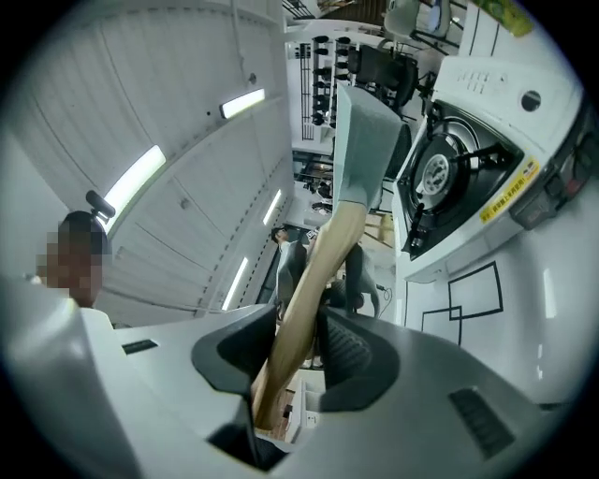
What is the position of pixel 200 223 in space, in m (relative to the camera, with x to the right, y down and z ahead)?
(-1.584, -0.232, 1.975)

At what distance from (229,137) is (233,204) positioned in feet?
4.222

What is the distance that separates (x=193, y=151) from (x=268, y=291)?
4.004 metres

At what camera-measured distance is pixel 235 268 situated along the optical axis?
3045 mm

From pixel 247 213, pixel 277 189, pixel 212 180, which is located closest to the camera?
pixel 212 180

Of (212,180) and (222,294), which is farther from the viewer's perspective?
(222,294)

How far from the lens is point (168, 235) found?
1.452 meters

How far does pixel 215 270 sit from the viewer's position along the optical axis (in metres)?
2.564

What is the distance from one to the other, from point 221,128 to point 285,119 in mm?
3057

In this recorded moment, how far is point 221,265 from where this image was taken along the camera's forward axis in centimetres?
267.1

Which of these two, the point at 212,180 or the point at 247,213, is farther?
the point at 247,213

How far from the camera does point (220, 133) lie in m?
1.540

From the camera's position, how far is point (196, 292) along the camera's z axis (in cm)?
210.0

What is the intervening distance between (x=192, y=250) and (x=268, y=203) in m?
2.340

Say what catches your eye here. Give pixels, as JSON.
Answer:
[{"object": "bare burner", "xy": [435, 173]}, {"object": "pan", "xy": [367, 141]}]

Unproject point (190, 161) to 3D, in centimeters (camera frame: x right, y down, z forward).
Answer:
(-146.4, -102.2, 146.5)

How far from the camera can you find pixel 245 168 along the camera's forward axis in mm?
2734

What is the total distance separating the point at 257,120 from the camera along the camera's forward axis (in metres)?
2.485
